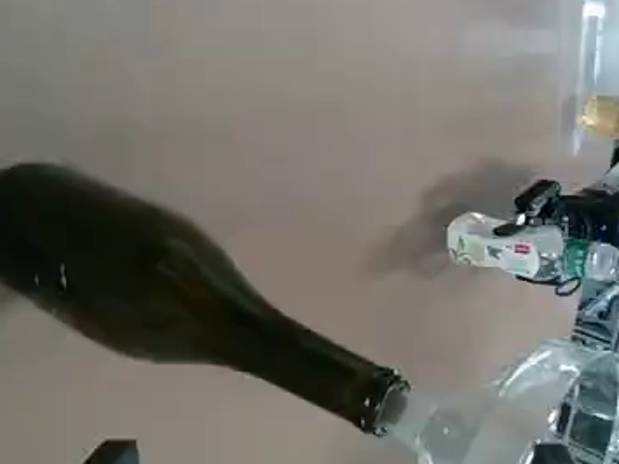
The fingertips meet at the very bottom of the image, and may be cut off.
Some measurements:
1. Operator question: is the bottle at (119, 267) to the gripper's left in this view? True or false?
True
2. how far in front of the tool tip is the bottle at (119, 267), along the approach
0.202 metres
